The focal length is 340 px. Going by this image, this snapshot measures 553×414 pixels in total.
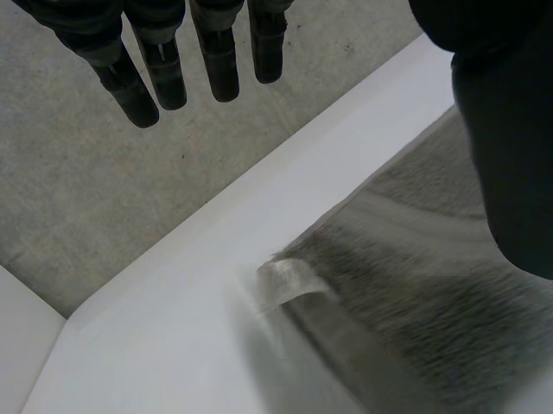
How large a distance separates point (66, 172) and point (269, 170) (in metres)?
0.355

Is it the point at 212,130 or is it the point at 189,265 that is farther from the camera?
the point at 212,130

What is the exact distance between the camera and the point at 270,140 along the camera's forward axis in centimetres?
70.1

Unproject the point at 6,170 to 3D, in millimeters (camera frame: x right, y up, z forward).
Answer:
(-451, 66, 559)

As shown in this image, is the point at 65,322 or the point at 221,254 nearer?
the point at 221,254

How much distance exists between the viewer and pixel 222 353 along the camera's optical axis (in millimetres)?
249

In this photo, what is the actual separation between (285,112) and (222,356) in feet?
1.820

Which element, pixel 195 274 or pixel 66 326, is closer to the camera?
pixel 195 274

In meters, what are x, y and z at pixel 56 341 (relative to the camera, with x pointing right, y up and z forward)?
(-0.357, -0.213, 0.543)

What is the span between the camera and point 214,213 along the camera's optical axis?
1.871 feet

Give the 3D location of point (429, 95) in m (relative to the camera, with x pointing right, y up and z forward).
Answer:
(0.188, 0.142, 0.416)

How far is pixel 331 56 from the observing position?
0.714m

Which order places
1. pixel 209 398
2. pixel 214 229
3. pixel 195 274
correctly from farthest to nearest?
pixel 214 229
pixel 195 274
pixel 209 398

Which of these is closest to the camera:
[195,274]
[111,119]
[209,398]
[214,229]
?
[209,398]

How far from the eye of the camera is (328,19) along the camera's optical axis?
2.286 ft

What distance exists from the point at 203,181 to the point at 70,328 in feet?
1.111

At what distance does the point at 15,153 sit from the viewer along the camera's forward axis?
55.9 cm

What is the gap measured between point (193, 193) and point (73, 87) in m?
0.270

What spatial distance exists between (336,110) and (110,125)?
1.361ft

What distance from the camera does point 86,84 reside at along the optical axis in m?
0.575

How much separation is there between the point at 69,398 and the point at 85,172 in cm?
38.6

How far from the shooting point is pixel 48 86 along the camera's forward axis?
0.557 metres

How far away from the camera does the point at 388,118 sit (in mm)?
438
